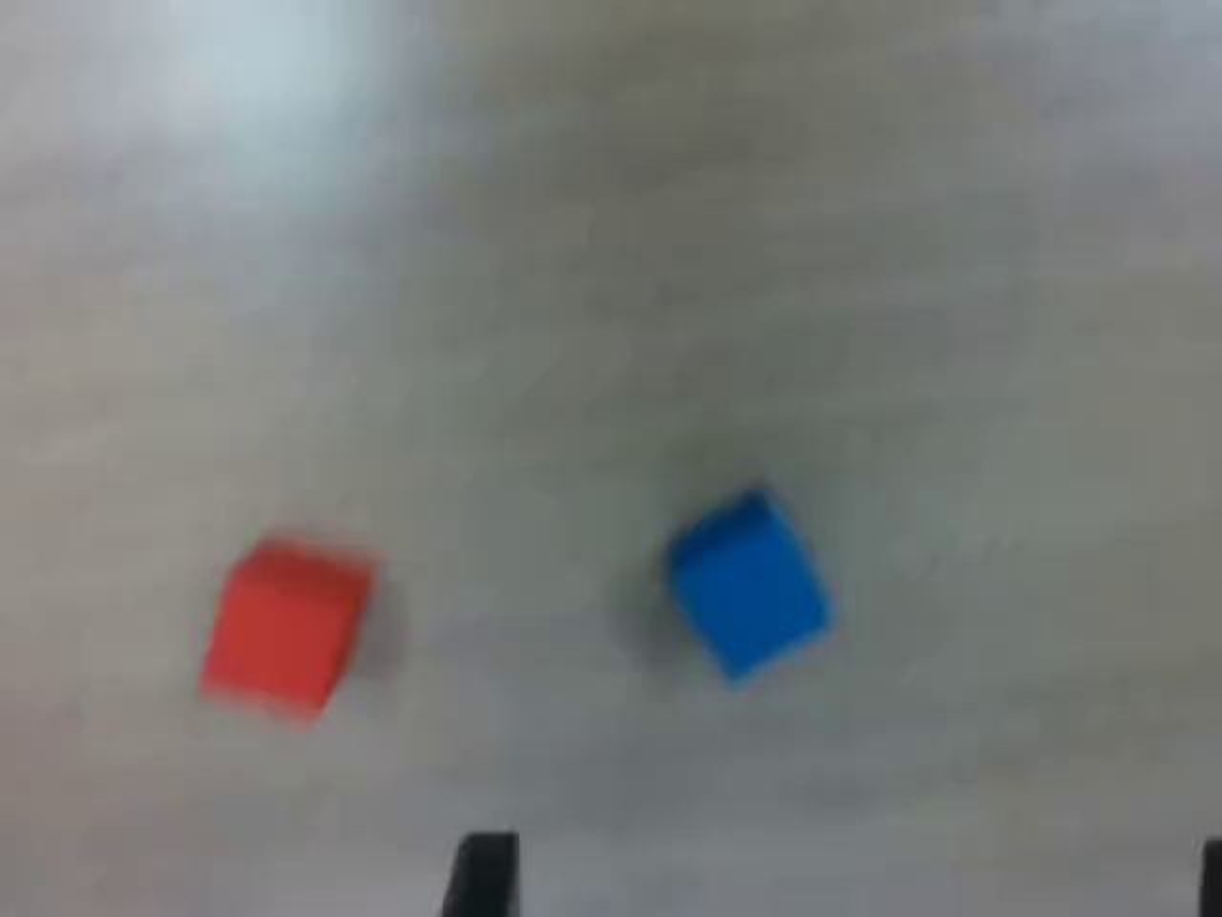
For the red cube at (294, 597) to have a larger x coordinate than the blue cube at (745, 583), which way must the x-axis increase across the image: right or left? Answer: left
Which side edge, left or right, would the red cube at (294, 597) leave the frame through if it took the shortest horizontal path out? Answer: left
